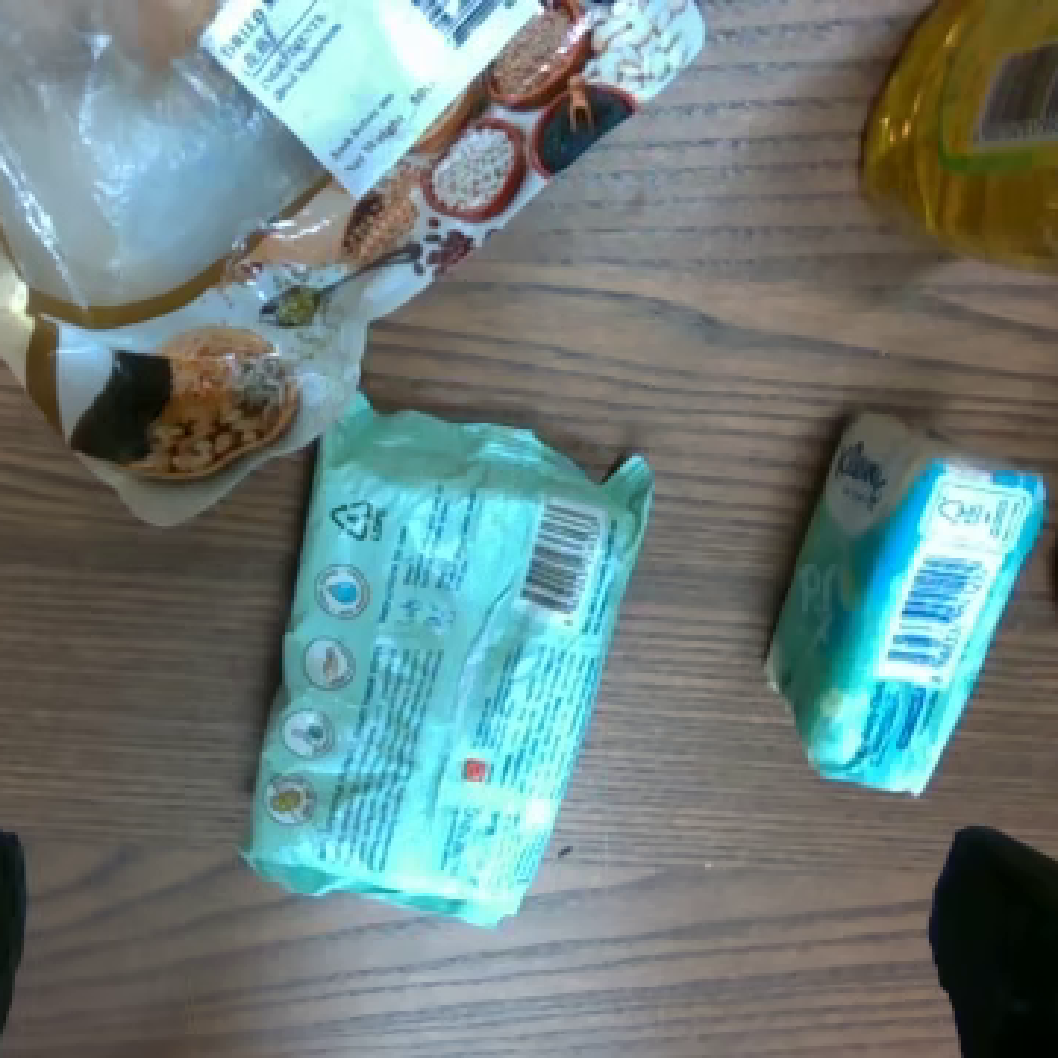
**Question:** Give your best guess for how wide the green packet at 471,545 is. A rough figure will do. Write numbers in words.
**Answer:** Eight centimetres.

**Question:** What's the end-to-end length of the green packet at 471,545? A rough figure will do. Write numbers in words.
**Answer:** Twelve centimetres.

